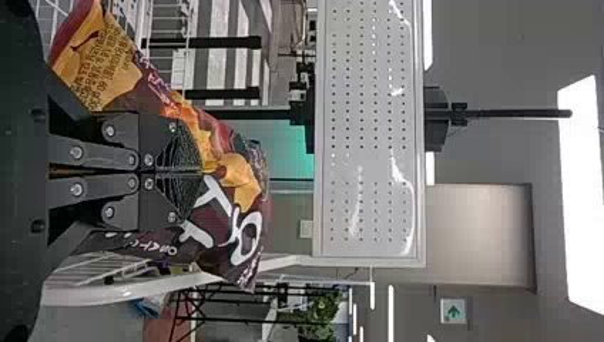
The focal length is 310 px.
- the point at (373, 301) camera depth: 3.10 metres
- the point at (547, 204) depth (from camera): 1.99 metres
- distance from the point at (240, 151) to the point at (305, 160): 2.01 metres
- Distance (the point at (322, 217), the point at (435, 272)): 1.87 metres
- the point at (322, 217) z distance from camera: 0.54 metres
